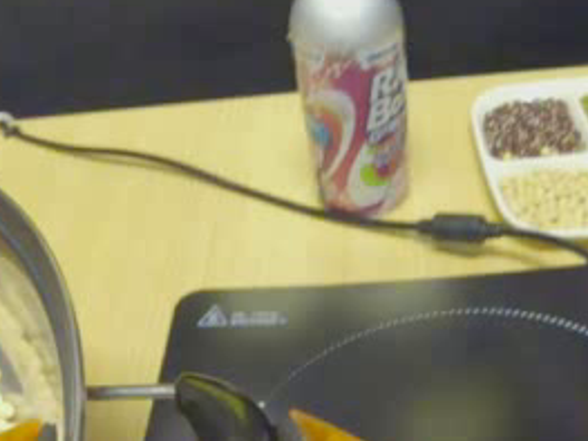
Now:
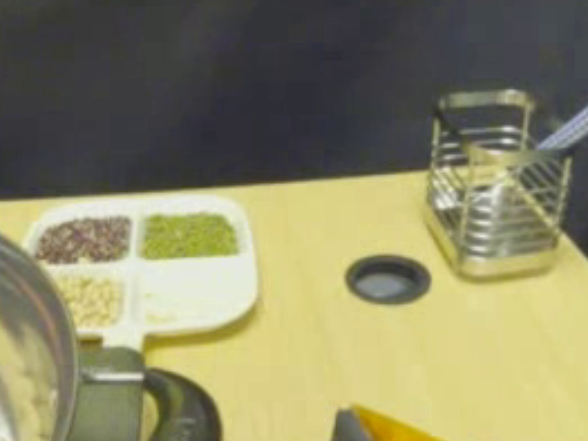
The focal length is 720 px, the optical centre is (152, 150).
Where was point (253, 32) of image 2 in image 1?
out of view
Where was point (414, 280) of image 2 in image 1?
out of view
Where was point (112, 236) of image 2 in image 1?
[557, 121]
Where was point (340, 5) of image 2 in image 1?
out of view
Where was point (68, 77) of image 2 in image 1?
out of view
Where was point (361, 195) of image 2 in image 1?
out of view
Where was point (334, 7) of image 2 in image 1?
out of view
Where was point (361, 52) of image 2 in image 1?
out of view
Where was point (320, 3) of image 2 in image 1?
out of view
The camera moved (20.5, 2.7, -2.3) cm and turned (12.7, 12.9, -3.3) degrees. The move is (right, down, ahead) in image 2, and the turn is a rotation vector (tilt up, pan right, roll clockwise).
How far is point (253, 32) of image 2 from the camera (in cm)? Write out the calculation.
Same point in image 1: out of view, so can't triangulate
Depth by eye ≈ 65.0 cm
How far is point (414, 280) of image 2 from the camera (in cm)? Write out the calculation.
Same point in image 1: out of view, so can't triangulate
Depth by eye ≈ 42.1 cm
